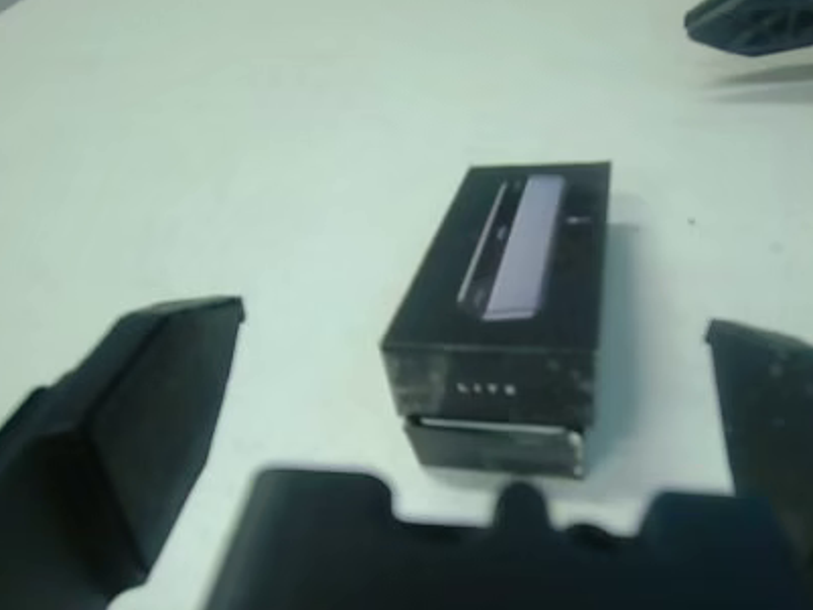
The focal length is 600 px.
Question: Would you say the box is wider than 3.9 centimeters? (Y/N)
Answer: Y

